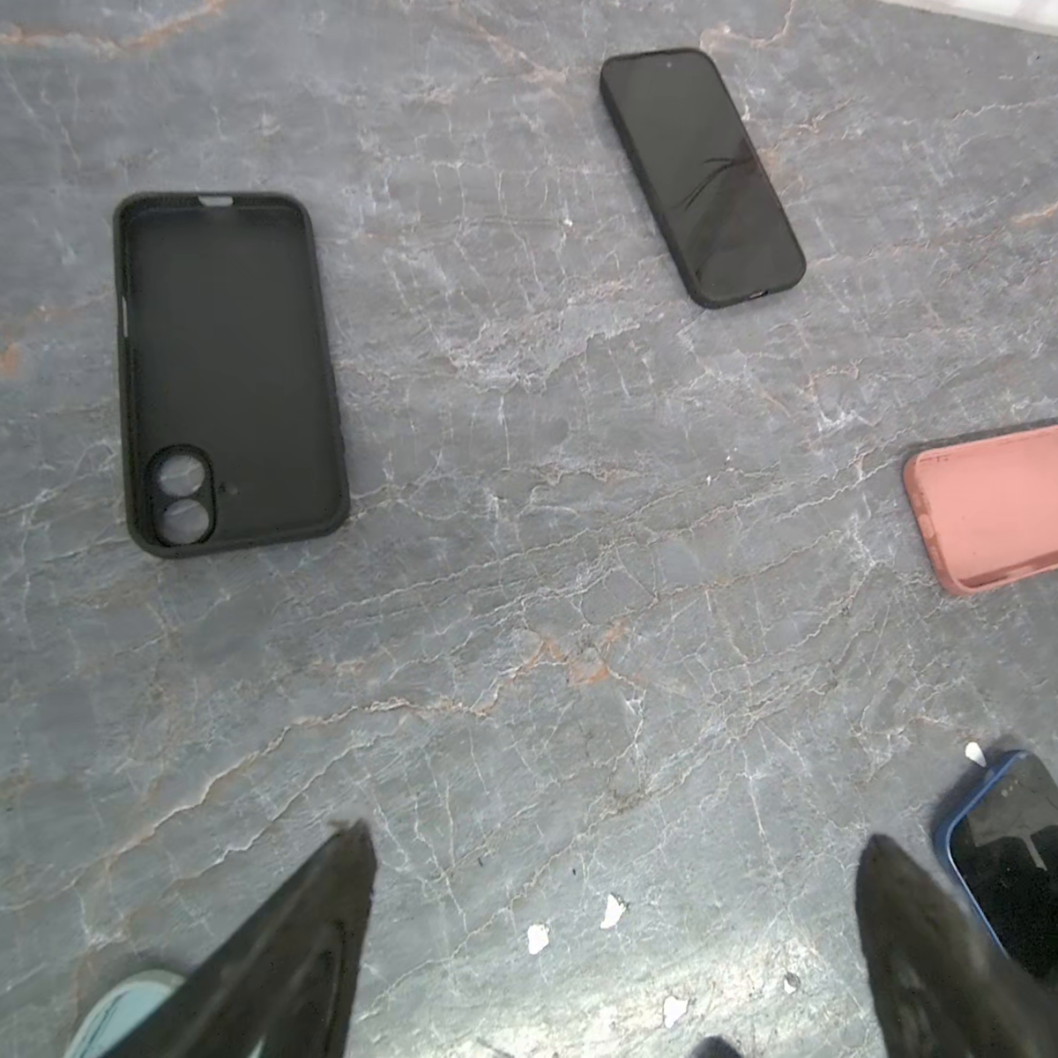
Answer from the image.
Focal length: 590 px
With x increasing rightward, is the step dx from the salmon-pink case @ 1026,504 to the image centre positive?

no

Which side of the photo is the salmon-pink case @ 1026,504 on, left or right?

right

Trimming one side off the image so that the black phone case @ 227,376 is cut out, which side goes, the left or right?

left

